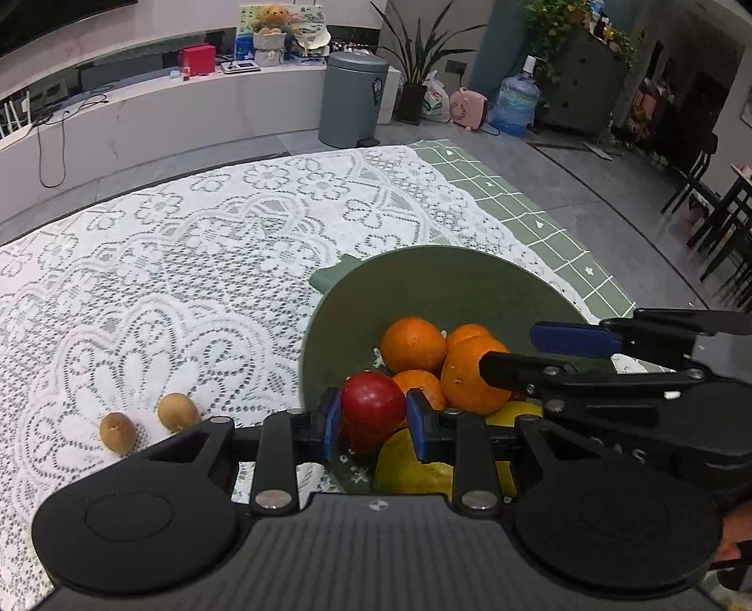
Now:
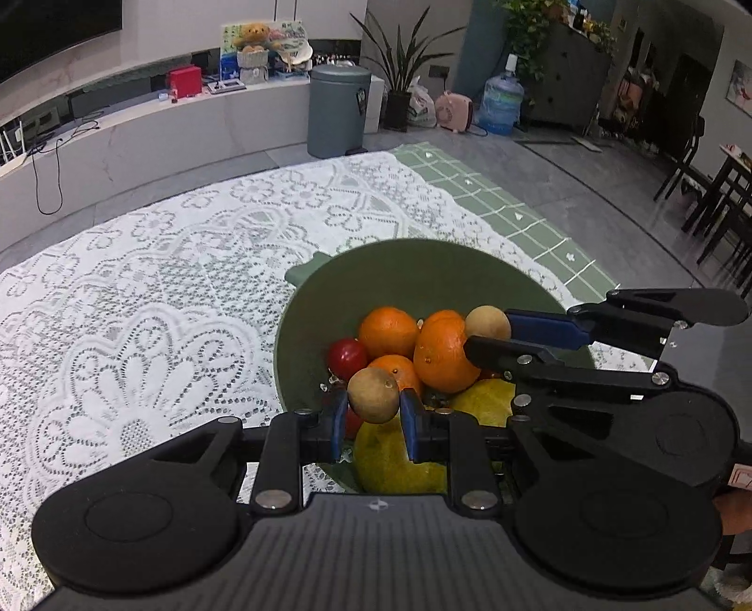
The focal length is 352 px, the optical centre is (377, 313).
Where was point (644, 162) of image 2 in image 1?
[653, 174]
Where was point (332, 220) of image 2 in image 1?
[351, 215]
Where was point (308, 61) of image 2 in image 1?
[325, 47]
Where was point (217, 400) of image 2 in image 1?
[224, 407]
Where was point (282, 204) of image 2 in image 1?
[298, 194]
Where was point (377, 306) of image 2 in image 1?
[403, 315]
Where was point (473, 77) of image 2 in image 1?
[490, 76]
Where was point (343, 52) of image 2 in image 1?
[361, 40]
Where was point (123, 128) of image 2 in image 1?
[132, 103]
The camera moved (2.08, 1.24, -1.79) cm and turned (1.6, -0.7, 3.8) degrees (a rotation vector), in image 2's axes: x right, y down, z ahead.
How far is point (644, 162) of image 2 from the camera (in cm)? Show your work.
Same point in image 1: (653, 174)
Lens distortion: too large to triangulate
Estimated depth ≈ 283.6 cm
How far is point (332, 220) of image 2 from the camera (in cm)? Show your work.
Same point in image 1: (351, 215)
Lens distortion: small
Corrected for the turn = (351, 215) rotated by (-1.6, 0.7, -3.8) degrees = (349, 227)
Disparity in x = 349 - 332 = 17 px
Pixels from centre = 349 - 377 = -28 px
Depth = (focal length × move right - pixels from centre × move ahead) / disparity = (352 × 2.08 - (-28) × (-1.79)) / 17 = (732.16 - 50.12) / 17 = 682.04 / 17 = 40.1 cm
